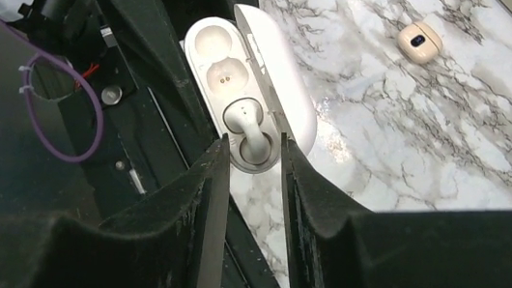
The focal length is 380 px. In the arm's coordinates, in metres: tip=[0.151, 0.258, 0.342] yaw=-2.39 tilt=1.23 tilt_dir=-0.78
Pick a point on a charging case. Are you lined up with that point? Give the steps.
Charging case: pixel (237, 65)
Where the gripper would land, going straight down: (256, 147)
Offset right in the image ~ -0.006 m
Offset up in the image ~ 0.032 m
Image right, in the arm's axes = (cos(yaw), sin(yaw)) = (cos(-2.39), sin(-2.39)) = (-0.731, -0.683)
Image up, in the arm's axes = (-sin(yaw), cos(yaw)) = (0.683, -0.731)
Move = offset right * image right + offset up * image up = -0.006 * (-0.731, -0.683) + 0.032 * (0.683, -0.731) = (0.026, -0.019) m
Goal = tip + move = (0.151, 0.258) + (0.026, -0.019) = (0.177, 0.239) m
Distance to move = sqrt(0.026**2 + (-0.019)**2) = 0.032 m
Lined up (within 0.02 m)? 0.032 >= 0.02, so no
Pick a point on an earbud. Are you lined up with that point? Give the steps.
Earbud: pixel (243, 114)
Where the gripper would land, going straight down: (256, 147)
Offset right in the image ~ -0.004 m
Offset up in the image ~ 0.012 m
Image right, in the arm's axes = (cos(yaw), sin(yaw)) = (cos(-2.39), sin(-2.39)) = (-0.731, -0.683)
Image up, in the arm's axes = (-sin(yaw), cos(yaw)) = (0.683, -0.731)
Move = offset right * image right + offset up * image up = -0.004 * (-0.731, -0.683) + 0.012 * (0.683, -0.731) = (0.011, -0.006) m
Goal = tip + move = (0.151, 0.258) + (0.011, -0.006) = (0.162, 0.252) m
Distance to move = sqrt(0.011**2 + (-0.006)**2) = 0.013 m
Lined up (within 0.02 m)? 0.013 < 0.02, so yes
